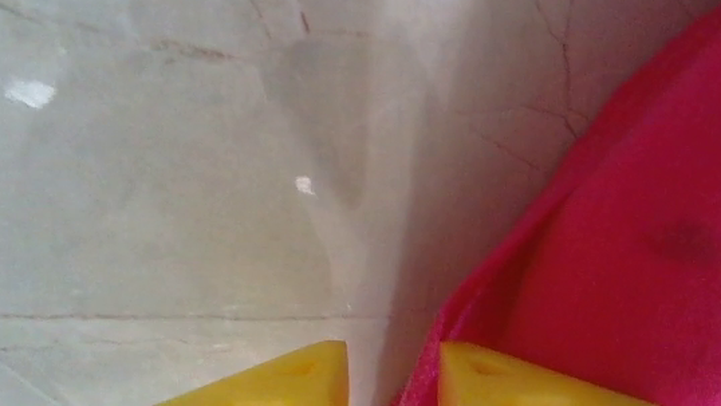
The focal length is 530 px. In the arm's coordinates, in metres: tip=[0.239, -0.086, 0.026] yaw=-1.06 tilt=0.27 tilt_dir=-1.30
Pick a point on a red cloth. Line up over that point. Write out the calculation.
Red cloth: pixel (660, 278)
Where the gripper would land: (376, 318)
Error right in the picture ≈ 0.037 m
Error up in the picture ≈ 0.025 m
Picture right, in the arm's axes = (cos(yaw), sin(yaw)) = (cos(-1.06), sin(-1.06)) = (0.489, -0.872)
Picture up, in the arm's axes = (-sin(yaw), cos(yaw)) = (0.872, 0.489)
Move = error right × picture right + error up × picture up = 0.037 × (0.489, -0.872) + 0.025 × (0.872, 0.489) = (0.040, -0.020) m
Target = tip + move = (0.239, -0.086) + (0.040, -0.020) = (0.279, -0.106) m
Distance to move = √(0.040² + (-0.020)²) = 0.045 m
Lined up before the move (within 0.02 m)? 0.045 ≥ 0.02, so no
